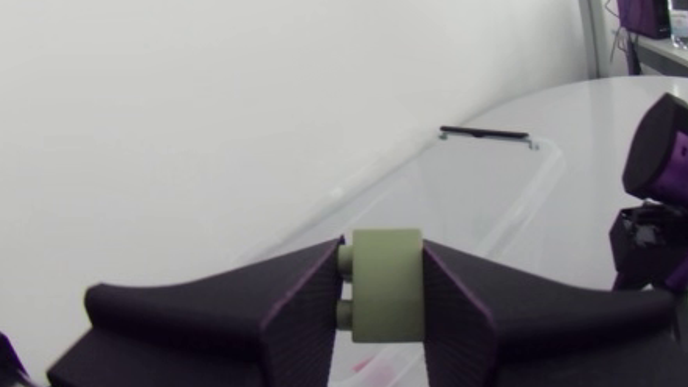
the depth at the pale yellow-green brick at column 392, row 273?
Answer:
9.8 centimetres.
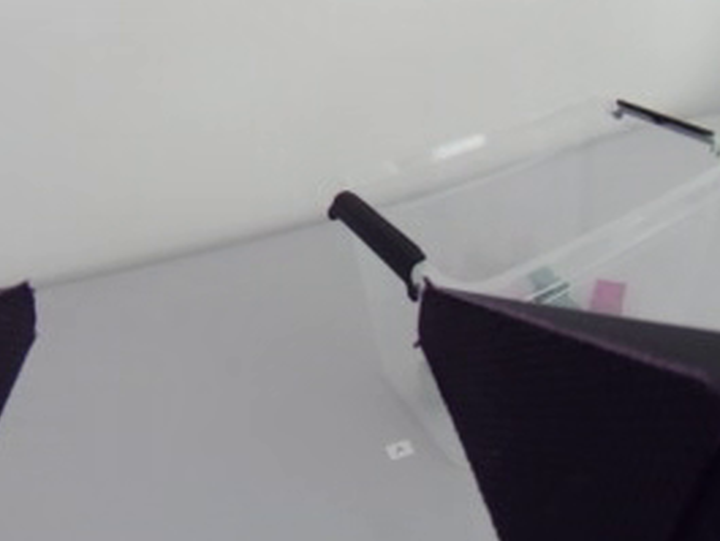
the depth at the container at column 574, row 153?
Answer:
54.0 centimetres.
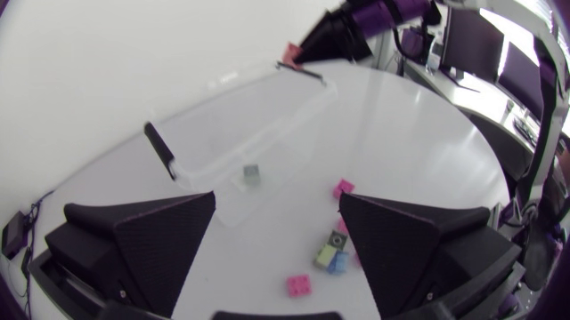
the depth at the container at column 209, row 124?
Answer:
37.6 centimetres.
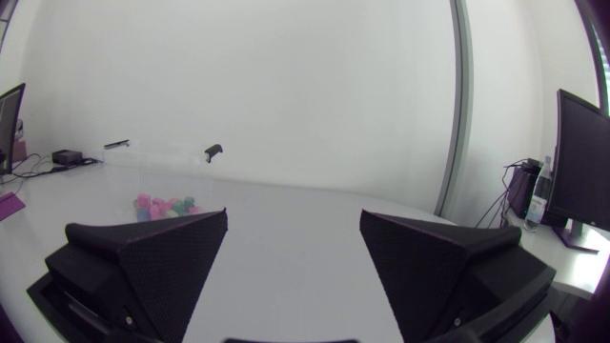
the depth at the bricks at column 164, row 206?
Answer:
39.1 centimetres.
